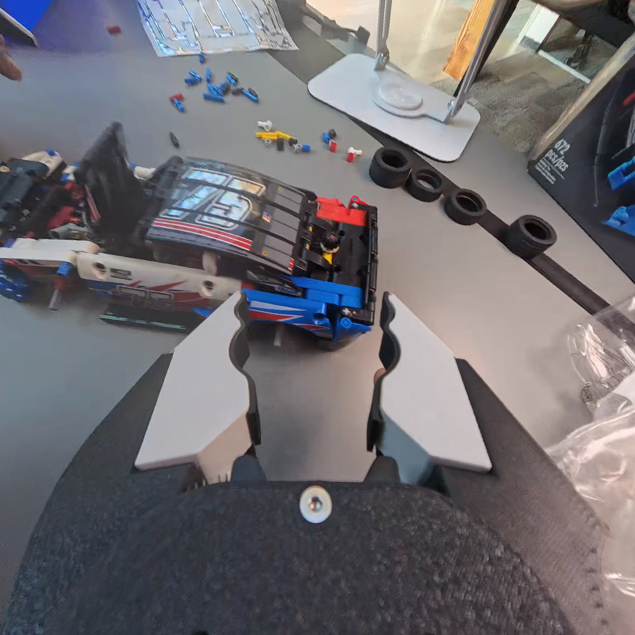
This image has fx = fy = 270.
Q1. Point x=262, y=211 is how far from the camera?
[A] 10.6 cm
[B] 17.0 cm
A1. B

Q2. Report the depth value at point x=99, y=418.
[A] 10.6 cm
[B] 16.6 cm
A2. B

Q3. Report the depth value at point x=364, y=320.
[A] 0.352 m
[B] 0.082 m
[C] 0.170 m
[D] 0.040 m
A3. C

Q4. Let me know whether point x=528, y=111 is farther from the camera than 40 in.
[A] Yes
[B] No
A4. A

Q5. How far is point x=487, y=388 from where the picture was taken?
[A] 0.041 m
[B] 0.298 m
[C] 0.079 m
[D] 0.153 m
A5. C

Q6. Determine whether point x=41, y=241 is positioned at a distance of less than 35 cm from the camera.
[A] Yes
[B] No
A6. A

